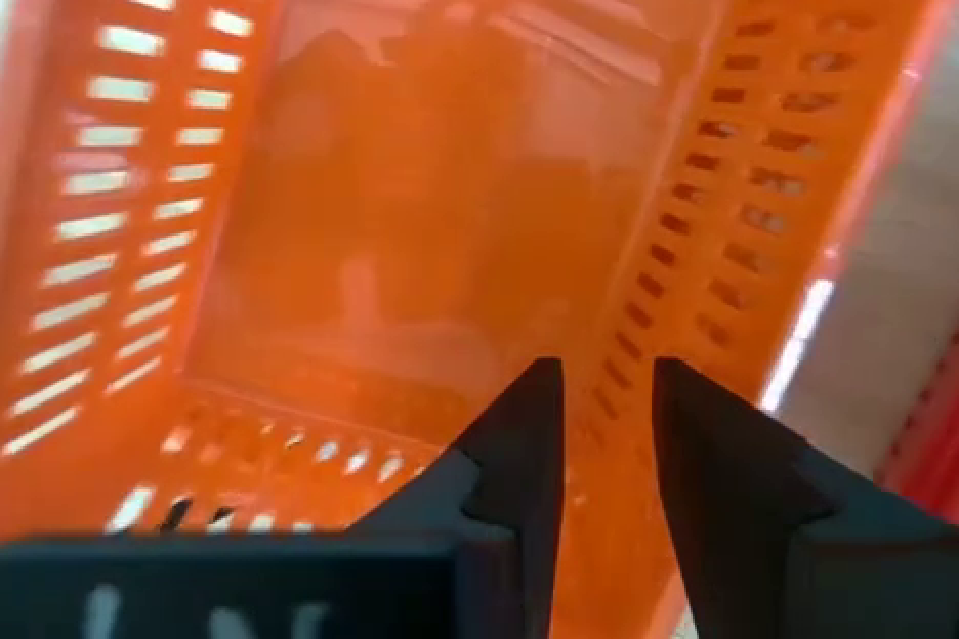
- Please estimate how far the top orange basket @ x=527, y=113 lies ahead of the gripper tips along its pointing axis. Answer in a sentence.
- Moving straight along its axis, the tool tip reaches the level of the top orange basket after 3.0 inches.
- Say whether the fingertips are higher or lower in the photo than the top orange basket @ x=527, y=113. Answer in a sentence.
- In the photo, the fingertips appear lower than the top orange basket @ x=527, y=113.
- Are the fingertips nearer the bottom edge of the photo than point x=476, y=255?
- Yes.
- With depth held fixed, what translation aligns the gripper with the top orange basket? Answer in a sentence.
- Depth aside, aligning with the top orange basket needs a move of 0.7 inches to the left and 1.3 inches up.
